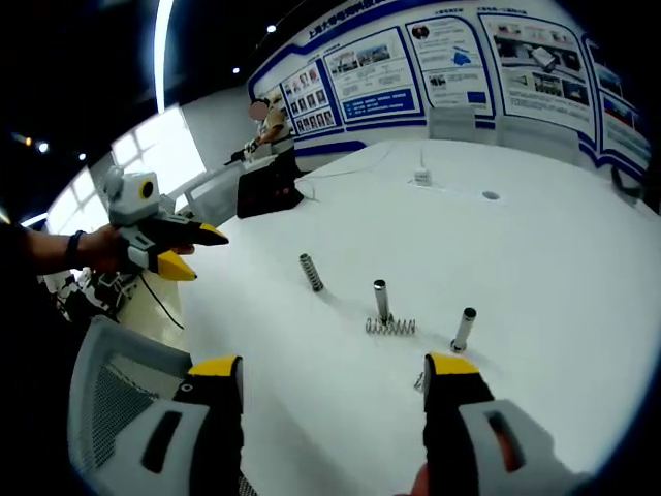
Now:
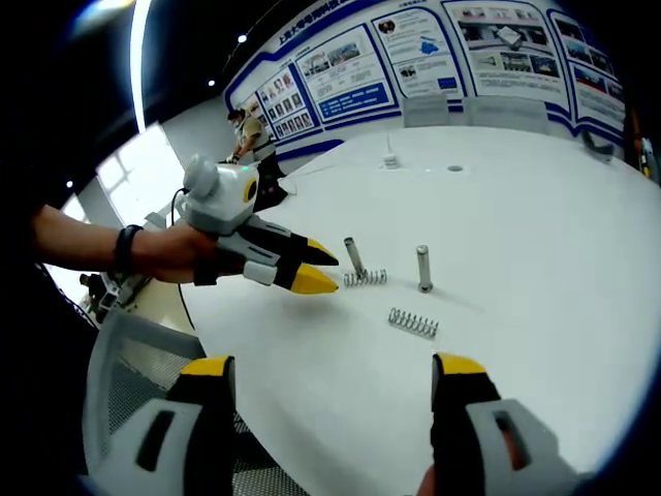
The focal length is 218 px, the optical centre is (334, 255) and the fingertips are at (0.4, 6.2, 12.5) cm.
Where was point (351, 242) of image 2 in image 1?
[383, 286]
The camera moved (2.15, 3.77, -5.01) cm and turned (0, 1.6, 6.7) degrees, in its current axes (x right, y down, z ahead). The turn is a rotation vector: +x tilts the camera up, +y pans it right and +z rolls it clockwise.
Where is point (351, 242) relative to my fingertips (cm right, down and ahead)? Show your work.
In image 1: (383, 286)
Lens distortion: small
Without the rotation = (383, 286) rotated by (0, -1.6, -6.7) degrees = (380, 280)
Shift in y = 280 − 242 = 38 px
Pixels from centre = 280 − 255 = 25 px
Depth = (focal length × move down − pixels from centre × move ahead) ÷ shift = (218 × 3.77 − 25 × (-5.01)) ÷ 38 = (821.86 − (-125.25)) ÷ 38 = 947.11 ÷ 38 = 24.9 cm
Right of the camera = (x − centre x) × depth ÷ focal length = (351 − 334) × 24.9 ÷ 218 = 1.9 cm
Down from the camera = (y − centre y) × depth ÷ focal length = (242 − 255) × 24.9 ÷ 218 = -1.5 cm
From the fingertips = (right, down, depth) − fingertips = (1.9, -1.5, 24.9) − (0.4, 6.2, 12.5) = (1.5, -7.7, 12.4) cm
If I closed now, would that point be between the fingertips? no
